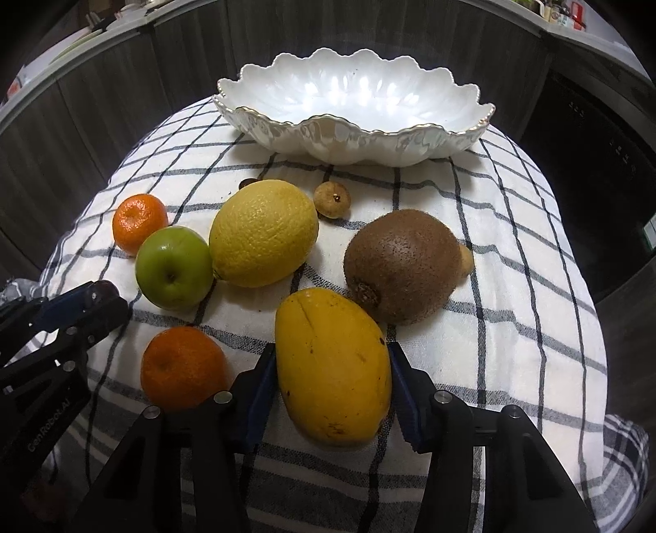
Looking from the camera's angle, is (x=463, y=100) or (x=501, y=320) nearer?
(x=501, y=320)

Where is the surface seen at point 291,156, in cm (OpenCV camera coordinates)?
(-3.8, -11.6, 21.3)

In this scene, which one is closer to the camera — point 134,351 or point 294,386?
point 294,386

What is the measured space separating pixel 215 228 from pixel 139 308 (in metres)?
0.09

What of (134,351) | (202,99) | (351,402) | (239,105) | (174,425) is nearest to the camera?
(174,425)

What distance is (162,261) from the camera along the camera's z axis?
0.346 ft

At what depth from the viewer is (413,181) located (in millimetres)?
197

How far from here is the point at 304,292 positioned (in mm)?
118

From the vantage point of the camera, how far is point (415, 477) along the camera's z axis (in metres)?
0.09

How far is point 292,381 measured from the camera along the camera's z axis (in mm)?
92

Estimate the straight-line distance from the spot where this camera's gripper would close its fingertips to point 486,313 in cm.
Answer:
9.8

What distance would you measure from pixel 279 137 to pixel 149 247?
0.375 ft

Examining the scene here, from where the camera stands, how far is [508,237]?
6.71 inches

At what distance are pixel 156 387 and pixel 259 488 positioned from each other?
6.9cm

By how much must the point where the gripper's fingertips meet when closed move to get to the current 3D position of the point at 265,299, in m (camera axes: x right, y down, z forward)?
(-0.040, -0.027, 0.012)

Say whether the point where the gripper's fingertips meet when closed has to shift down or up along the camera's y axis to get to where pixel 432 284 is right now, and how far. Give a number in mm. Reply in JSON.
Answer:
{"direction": "up", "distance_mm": 35}

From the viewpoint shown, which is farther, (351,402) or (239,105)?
(239,105)

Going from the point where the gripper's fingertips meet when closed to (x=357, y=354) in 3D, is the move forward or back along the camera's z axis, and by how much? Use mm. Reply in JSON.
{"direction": "back", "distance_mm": 36}

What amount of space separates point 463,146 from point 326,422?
0.679 feet

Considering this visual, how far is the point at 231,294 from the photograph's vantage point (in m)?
0.14

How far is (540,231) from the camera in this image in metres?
0.18

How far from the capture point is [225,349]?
4.96 inches

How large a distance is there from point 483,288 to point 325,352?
0.12 m

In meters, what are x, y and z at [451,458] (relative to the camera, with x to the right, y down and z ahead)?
(0.031, 0.046, 0.049)

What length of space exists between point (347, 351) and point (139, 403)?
5.02 inches

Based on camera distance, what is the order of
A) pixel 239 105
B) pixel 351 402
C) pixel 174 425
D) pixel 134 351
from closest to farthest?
pixel 174 425 < pixel 351 402 < pixel 134 351 < pixel 239 105

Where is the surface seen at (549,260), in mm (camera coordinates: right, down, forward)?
(191, -19, 161)
